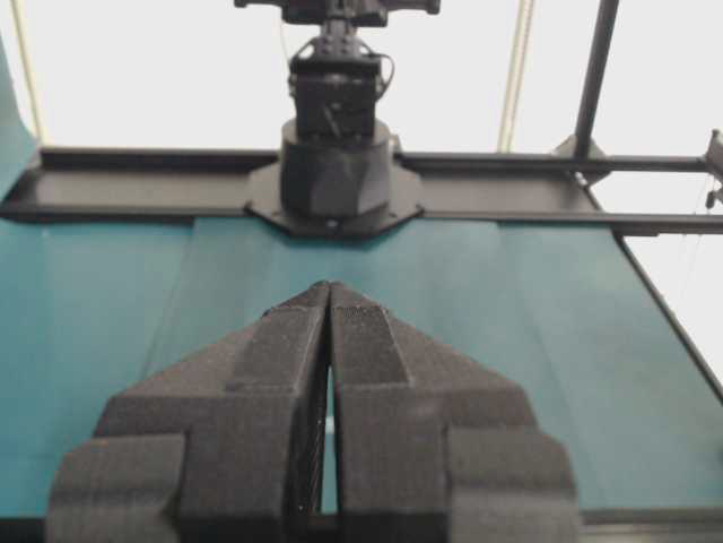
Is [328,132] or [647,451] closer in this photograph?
[647,451]

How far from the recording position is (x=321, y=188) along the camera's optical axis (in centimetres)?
64.4

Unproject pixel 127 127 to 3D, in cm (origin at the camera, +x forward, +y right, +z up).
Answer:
(114.9, -35.3, 22.3)

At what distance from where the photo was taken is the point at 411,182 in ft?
2.421

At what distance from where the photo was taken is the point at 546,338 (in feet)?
1.758

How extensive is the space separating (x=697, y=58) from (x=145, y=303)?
0.991m

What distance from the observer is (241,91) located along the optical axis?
1.118 metres

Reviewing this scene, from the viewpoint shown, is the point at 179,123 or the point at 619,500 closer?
the point at 619,500

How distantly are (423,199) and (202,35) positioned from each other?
53.2 centimetres

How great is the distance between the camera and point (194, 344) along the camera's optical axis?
0.510m

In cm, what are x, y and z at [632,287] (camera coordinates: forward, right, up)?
(59.8, 23.7, -1.7)

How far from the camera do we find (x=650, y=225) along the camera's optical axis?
0.693 metres

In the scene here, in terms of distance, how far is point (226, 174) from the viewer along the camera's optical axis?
0.769m

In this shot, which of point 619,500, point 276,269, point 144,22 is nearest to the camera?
point 619,500

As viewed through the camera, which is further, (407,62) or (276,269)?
(407,62)

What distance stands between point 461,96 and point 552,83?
0.143 metres

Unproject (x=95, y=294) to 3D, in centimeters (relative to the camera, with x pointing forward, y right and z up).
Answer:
(56.8, -19.9, -2.2)

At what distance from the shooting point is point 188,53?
3.569 feet

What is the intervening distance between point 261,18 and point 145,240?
0.541 metres

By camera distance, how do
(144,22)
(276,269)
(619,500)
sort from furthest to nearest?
(144,22)
(276,269)
(619,500)

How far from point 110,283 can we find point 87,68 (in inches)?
25.45

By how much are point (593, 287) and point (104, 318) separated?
392mm

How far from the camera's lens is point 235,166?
2.578 ft
